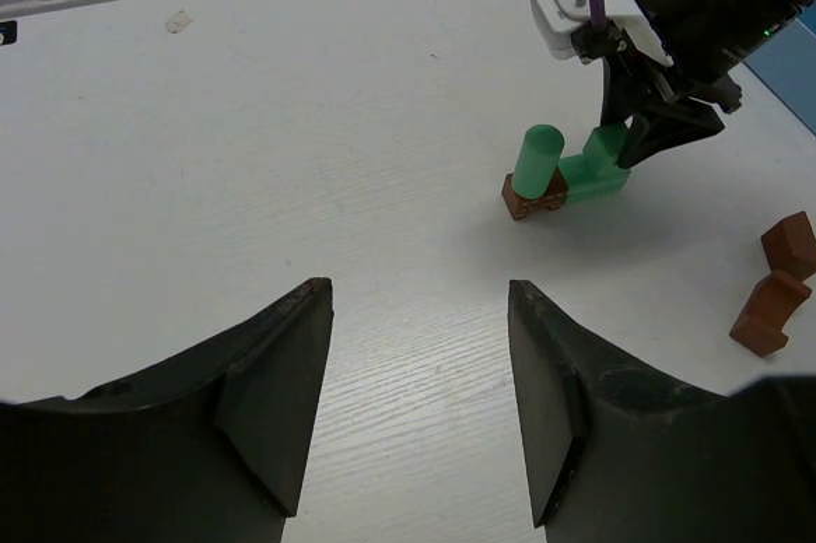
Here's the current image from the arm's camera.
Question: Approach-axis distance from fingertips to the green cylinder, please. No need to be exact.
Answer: 0.22 m

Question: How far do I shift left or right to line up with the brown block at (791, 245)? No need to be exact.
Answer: Right: 0.29 m

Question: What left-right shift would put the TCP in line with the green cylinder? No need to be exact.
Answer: Right: 0.08 m

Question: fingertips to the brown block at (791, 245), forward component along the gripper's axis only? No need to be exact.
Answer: 0.18 m

